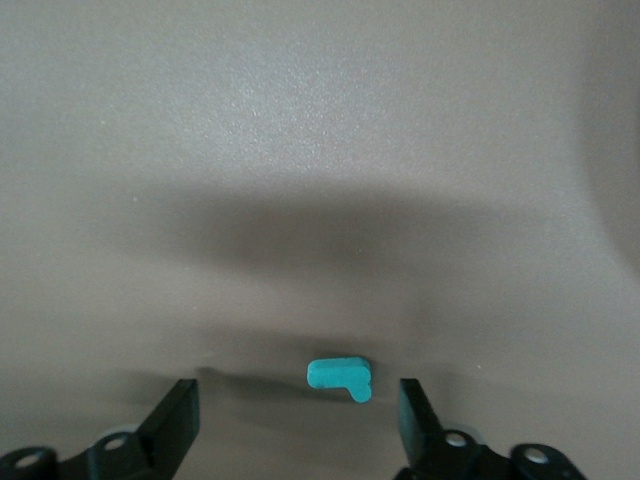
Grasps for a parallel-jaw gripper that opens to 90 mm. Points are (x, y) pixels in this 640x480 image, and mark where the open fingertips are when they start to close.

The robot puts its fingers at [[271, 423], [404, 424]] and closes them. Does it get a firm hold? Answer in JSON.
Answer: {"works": false, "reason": "misses"}

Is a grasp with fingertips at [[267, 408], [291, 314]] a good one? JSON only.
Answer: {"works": false, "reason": "misses"}

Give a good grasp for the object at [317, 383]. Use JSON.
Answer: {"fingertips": [[275, 337], [399, 414]]}

